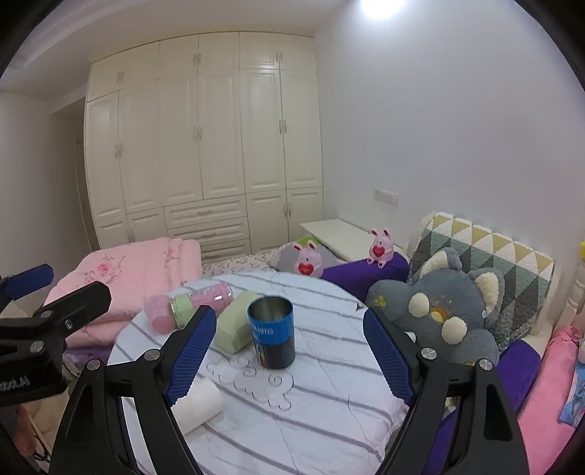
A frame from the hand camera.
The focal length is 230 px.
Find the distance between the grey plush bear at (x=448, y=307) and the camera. Somewhere near 604 mm.
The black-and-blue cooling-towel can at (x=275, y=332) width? Close to 60 mm.
